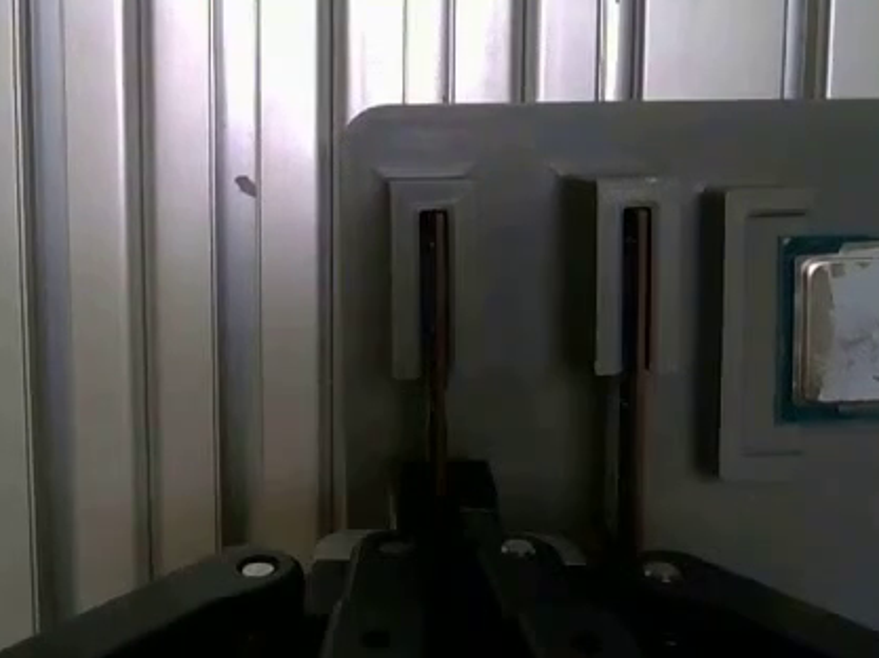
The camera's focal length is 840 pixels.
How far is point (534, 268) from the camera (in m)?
0.165
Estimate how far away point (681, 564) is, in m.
0.110
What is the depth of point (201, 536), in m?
0.176
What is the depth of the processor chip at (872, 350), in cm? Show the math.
True size ≈ 3.5 cm
Endpoints: (872, 237), (872, 414)
Size in the image = 414 - 237 = 177 px
Depth = focal length * true size / size in the image = 840 * 3.5 / 177 = 16.6 cm
